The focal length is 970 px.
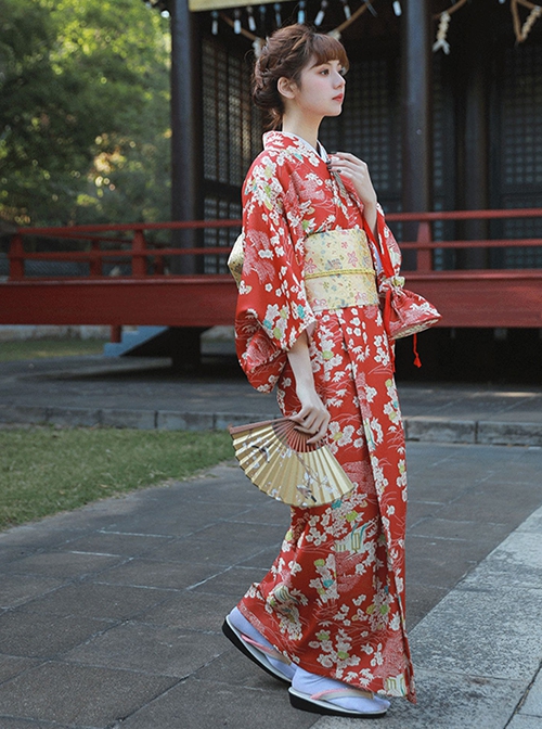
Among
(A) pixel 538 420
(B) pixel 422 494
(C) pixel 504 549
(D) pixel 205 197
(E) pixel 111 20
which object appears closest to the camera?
(C) pixel 504 549

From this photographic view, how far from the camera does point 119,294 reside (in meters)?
11.0

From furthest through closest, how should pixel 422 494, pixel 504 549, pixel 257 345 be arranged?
pixel 422 494
pixel 504 549
pixel 257 345

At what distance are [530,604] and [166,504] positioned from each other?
238cm

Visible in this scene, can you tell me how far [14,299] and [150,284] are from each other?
6.05ft

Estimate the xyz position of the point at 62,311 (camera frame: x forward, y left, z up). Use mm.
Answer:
(11312, 2442, 615)

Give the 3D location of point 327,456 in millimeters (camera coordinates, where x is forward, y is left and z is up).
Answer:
(2514, -148, -238)

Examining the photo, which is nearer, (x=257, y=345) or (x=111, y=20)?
(x=257, y=345)

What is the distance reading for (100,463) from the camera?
635 cm

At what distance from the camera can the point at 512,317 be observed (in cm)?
961

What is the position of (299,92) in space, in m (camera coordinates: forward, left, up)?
(2.67, -0.08, 0.75)

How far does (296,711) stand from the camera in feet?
8.38

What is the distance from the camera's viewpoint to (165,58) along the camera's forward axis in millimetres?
29656

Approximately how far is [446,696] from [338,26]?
11.2m

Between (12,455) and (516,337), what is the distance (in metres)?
9.01

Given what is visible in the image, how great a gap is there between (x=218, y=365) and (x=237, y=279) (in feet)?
34.9

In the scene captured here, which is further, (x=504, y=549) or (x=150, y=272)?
(x=150, y=272)

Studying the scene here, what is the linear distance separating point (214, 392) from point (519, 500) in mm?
4869

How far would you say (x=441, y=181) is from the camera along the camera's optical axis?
518 inches

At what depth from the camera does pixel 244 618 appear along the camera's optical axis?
9.02 ft

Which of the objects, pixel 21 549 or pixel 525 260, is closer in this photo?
pixel 21 549

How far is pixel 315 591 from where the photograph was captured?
8.35 ft

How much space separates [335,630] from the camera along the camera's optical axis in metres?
2.55
